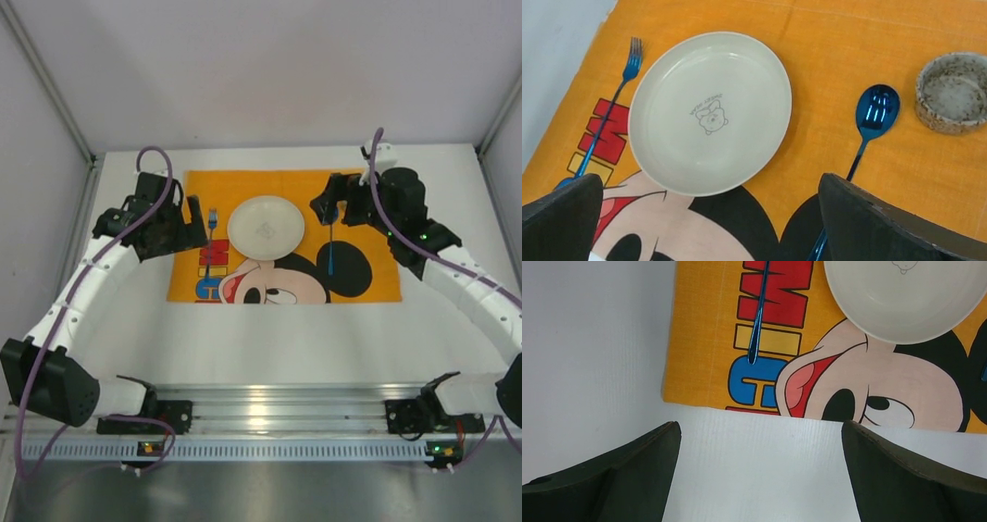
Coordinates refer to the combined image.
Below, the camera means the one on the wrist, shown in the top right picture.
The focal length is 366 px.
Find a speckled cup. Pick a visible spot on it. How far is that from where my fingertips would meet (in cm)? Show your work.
Where the fingertips would meet: at (710, 182), depth ≈ 14.9 cm
Speckled cup: at (962, 91), depth ≈ 34.8 cm
Forward = object depth - fingertip depth = 34.8 - 14.9 = 19.9 cm
Right of the fingertips ≈ 23.9 cm
Down from the fingertips ≈ -6.0 cm
Total distance = √(forward² + right² + down²) = √(19.9² + 23.9² + (-6.0)²) = 31.7 cm
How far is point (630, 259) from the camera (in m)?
0.411
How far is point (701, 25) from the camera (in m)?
0.484
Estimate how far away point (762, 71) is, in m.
0.419
